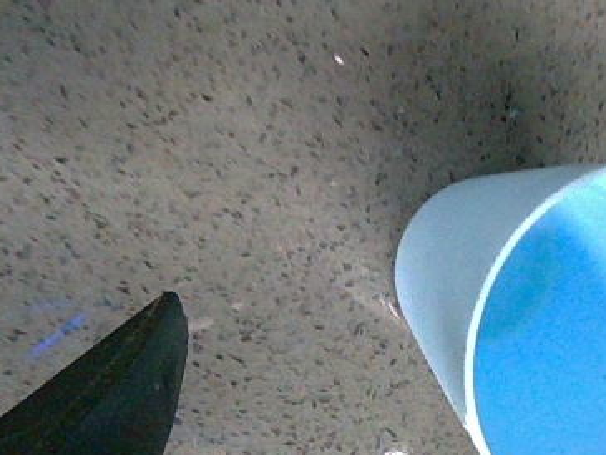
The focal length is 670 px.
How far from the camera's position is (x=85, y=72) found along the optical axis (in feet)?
0.599

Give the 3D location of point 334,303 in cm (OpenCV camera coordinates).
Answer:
(1.0, 2.2, 19.9)

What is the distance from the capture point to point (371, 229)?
0.198 m

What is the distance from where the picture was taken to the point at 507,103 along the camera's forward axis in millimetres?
200

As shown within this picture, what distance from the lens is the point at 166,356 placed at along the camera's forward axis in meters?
0.098

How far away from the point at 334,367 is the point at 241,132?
0.075 m

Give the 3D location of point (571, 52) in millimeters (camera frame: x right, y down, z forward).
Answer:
(86, -56, 201)

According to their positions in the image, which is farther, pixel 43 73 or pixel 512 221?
pixel 43 73

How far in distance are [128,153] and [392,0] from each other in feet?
0.287

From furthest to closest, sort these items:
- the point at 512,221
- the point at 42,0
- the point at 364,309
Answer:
the point at 364,309
the point at 42,0
the point at 512,221

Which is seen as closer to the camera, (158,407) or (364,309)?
(158,407)

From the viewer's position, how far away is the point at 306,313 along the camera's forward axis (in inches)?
7.81

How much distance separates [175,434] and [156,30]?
0.113 meters

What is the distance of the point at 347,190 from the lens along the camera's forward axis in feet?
0.643

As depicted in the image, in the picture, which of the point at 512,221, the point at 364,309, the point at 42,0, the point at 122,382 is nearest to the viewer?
the point at 122,382

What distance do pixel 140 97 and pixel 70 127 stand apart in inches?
0.77

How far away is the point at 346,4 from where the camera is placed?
0.190m

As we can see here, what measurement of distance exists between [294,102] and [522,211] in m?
0.092

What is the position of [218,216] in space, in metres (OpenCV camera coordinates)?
(-0.023, -0.003, 0.192)

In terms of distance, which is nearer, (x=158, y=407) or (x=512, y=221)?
(x=158, y=407)

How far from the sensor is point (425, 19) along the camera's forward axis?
0.194m

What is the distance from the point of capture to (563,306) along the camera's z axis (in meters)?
0.192

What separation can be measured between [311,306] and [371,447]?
4.8 cm
